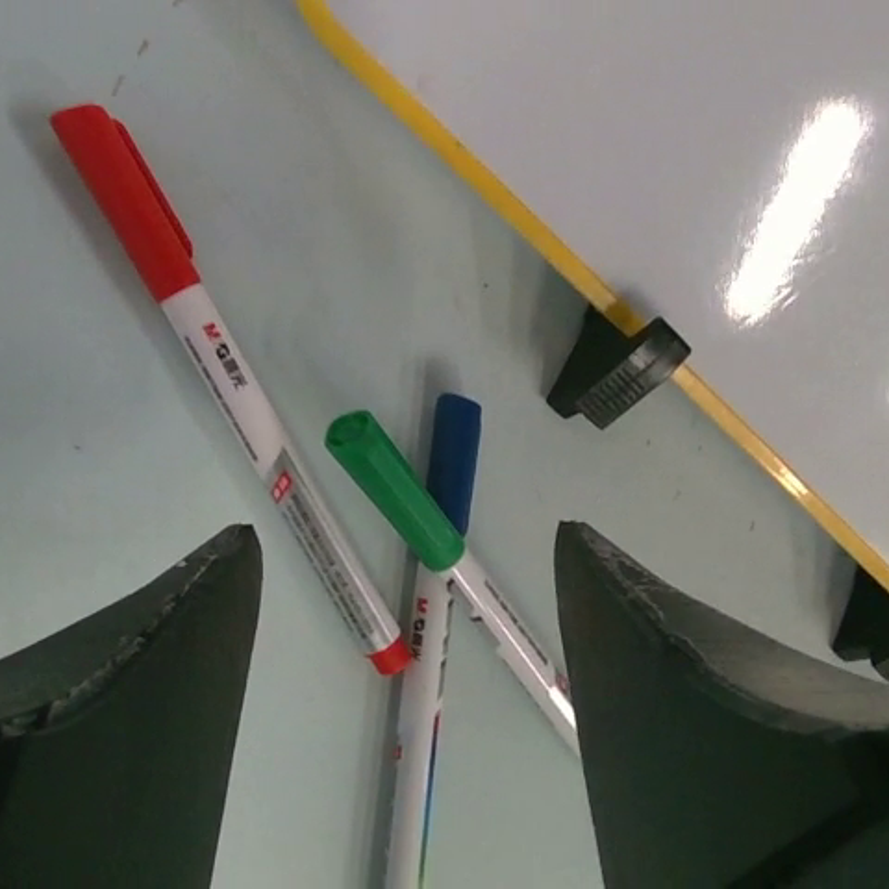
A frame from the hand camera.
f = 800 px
Prompt: Not the pixel distance, the real one: how far is the whiteboard at (862, 184) from the red cap at (93, 137)? Roughly is fine.
Response: about 18 centimetres

Prompt: Give the true size of the red cap at (93, 137) along its longest axis. Roughly is fine.
Response: about 4 centimetres

Prompt: Looking at this photo, what's the depth of the red cap at (93, 137)? Roughly is fine.
Response: about 16 centimetres

Prompt: What distance is the whiteboard at (862, 184) from the camera at? Roughly is fine.
Response: about 19 centimetres

Prompt: Would the red cap at (93, 137) go between two walls 3 centimetres apart? Answer yes or no.
Response: yes

